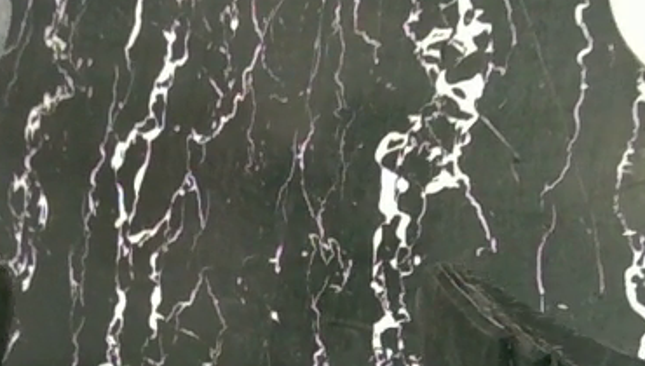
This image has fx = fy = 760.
<question>Could you work out the distance between point (x=108, y=136) and point (x=628, y=281), in centimetres? No need to be exact. Format: JSON</question>
<answer>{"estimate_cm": 36}</answer>
<question>Could you work out the distance between point (x=452, y=65) and point (x=407, y=7), in centimetres? No need to be exact. Format: JSON</question>
<answer>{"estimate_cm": 5}</answer>
<question>Could you work out the distance between point (x=420, y=0) and point (x=251, y=326), in centimetres? No need to be exact. Format: JSON</question>
<answer>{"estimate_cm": 22}</answer>
